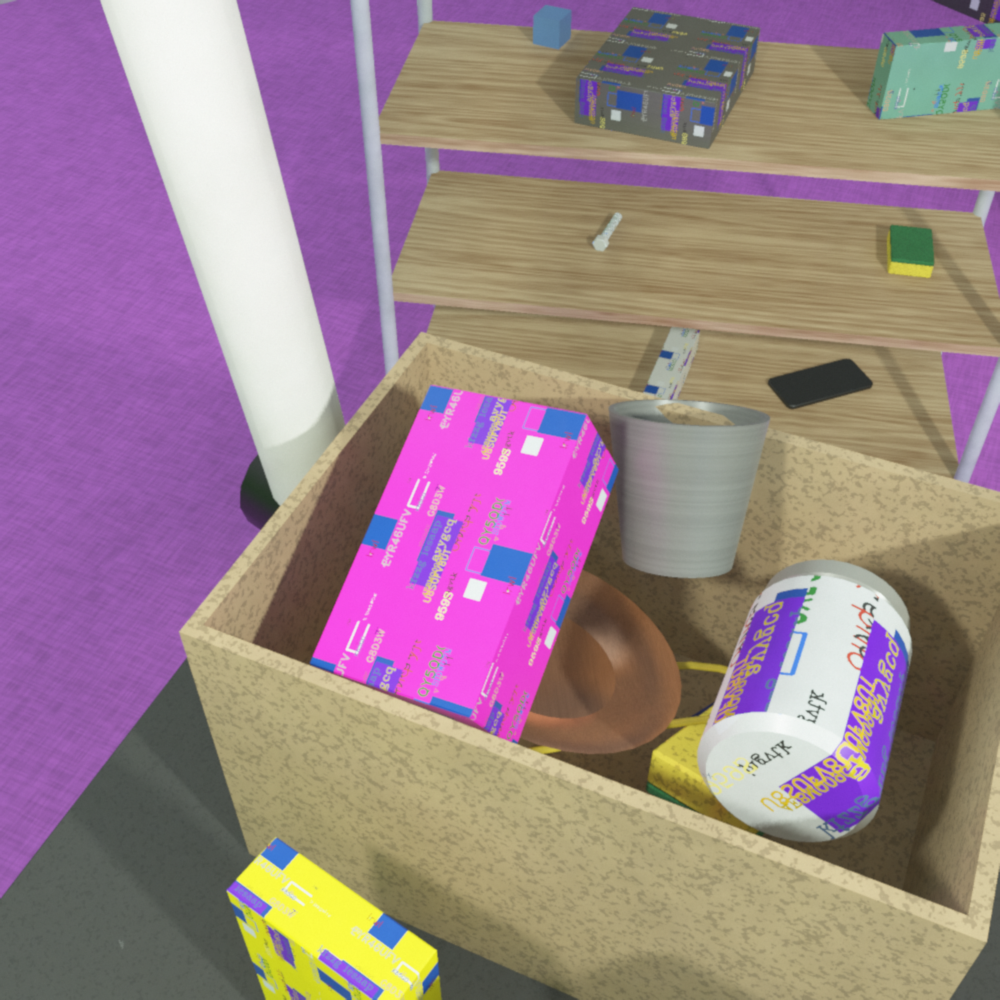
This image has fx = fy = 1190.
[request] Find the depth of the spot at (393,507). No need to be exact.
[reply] 60 cm
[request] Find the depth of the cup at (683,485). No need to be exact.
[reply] 62 cm
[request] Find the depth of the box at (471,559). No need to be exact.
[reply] 57 cm
